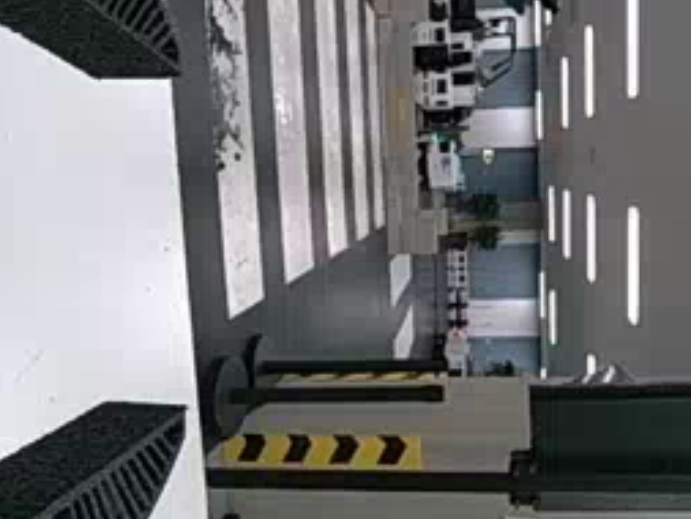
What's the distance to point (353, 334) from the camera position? About 4888 mm.
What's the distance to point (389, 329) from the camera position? About 6700 mm.
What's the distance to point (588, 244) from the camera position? About 8417 mm.
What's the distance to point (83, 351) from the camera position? About 472 mm.
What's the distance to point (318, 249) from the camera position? About 3875 mm.
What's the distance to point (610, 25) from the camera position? About 6676 mm.
